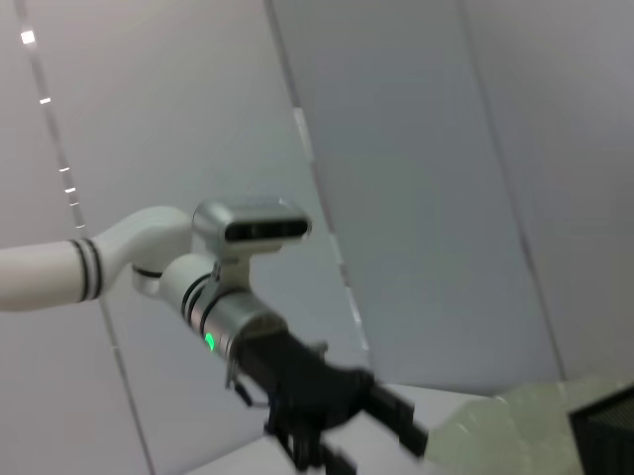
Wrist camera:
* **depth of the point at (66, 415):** 87 cm.
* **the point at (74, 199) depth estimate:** 92 cm.
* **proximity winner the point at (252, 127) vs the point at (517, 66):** The point at (517, 66).
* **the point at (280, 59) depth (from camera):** 113 cm.
